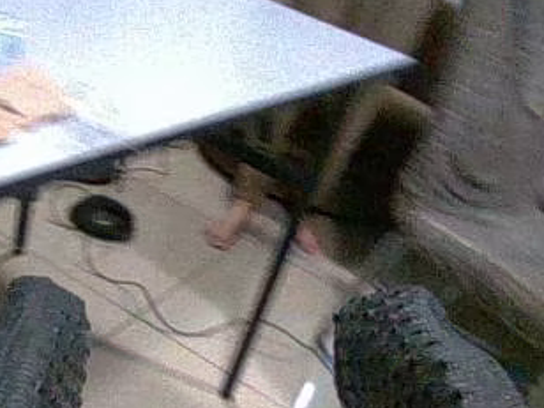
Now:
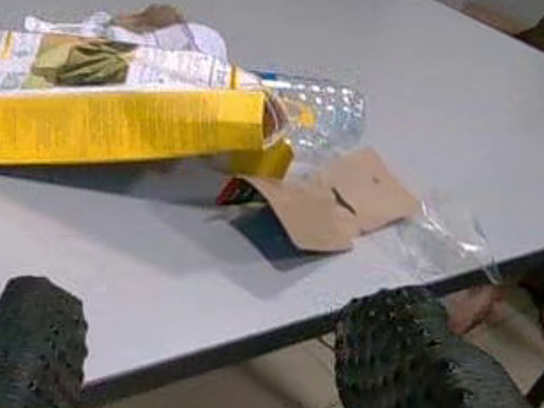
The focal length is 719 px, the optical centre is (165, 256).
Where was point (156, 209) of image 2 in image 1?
out of view
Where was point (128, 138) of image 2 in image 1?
out of view
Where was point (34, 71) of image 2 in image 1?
out of view
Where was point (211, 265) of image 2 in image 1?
out of view
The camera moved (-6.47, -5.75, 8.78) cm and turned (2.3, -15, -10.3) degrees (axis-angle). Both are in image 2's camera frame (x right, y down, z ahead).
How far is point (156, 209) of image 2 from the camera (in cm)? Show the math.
In image 1: out of view, so can't triangulate
Depth by eye ~ 37.0 cm
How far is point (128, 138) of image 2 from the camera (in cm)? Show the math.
In image 1: out of view, so can't triangulate
Depth by eye ~ 33.9 cm
